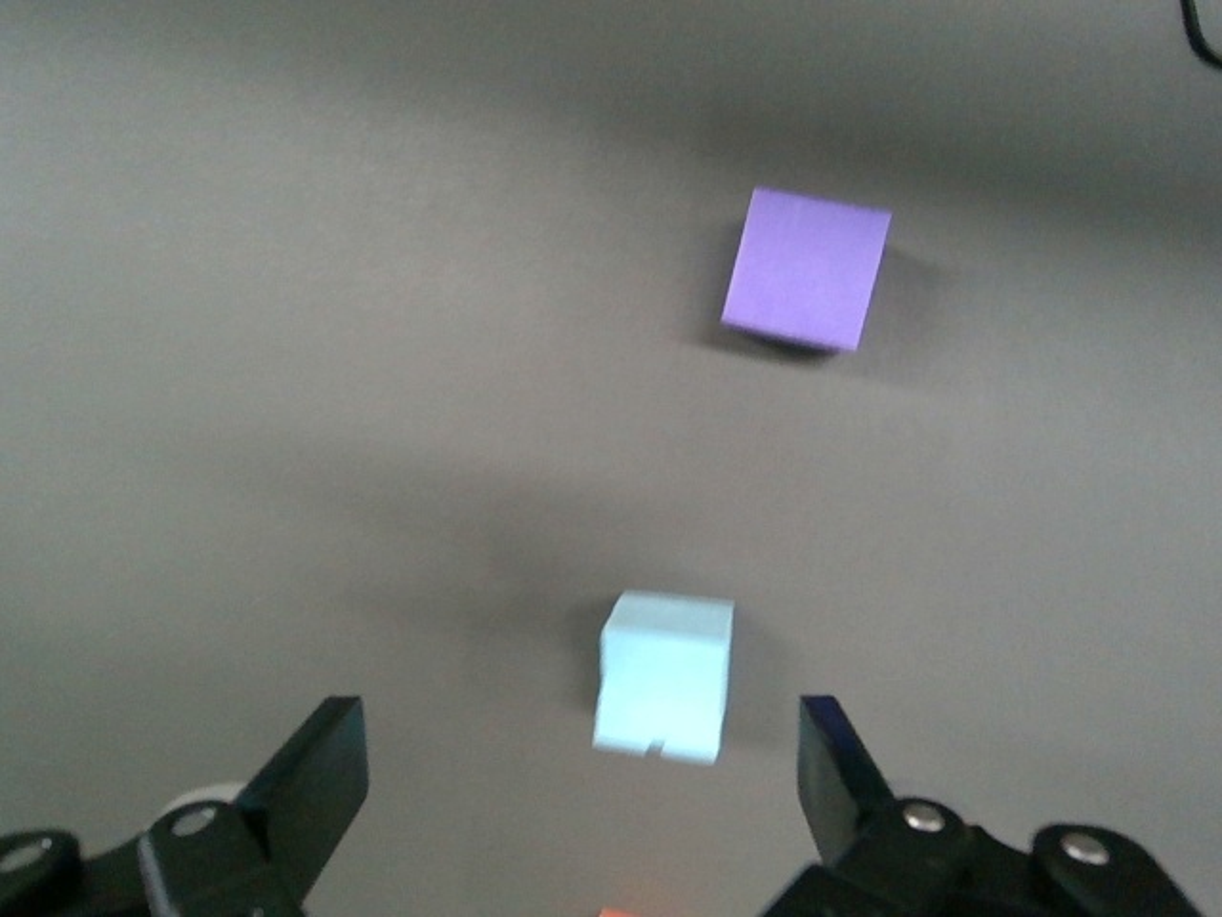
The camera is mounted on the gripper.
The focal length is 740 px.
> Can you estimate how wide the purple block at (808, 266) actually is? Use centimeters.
6.2 cm.
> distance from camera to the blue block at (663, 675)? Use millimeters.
353 mm.
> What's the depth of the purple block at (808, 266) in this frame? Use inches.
13.1 in.
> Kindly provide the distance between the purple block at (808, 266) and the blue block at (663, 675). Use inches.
7.9 in.
